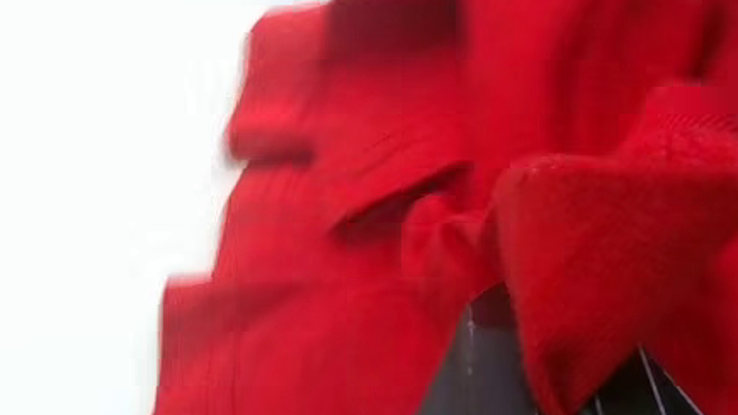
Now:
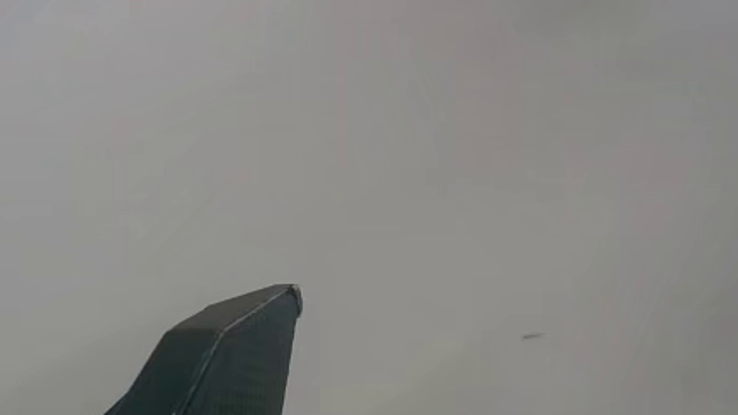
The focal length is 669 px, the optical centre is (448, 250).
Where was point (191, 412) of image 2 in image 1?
on the gripper
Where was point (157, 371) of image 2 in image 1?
on the gripper
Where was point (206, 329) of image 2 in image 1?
on the gripper
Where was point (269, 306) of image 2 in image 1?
on the gripper
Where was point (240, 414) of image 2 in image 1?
on the gripper
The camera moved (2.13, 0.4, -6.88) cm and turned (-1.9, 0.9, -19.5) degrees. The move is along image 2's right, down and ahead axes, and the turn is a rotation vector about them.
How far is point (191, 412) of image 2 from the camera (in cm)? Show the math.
Same point in image 1: it moves with the camera, so can't triangulate
Depth by eye ≈ 6.3 cm
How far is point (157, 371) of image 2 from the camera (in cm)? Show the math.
Same point in image 1: it moves with the camera, so can't triangulate
Depth by eye ≈ 6.7 cm
